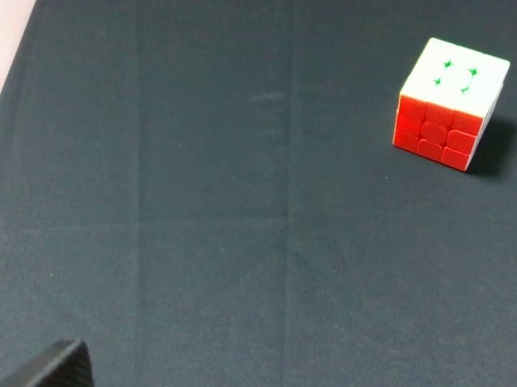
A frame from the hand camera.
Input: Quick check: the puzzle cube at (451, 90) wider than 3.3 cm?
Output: Yes
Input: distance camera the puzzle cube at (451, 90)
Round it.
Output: 40 cm
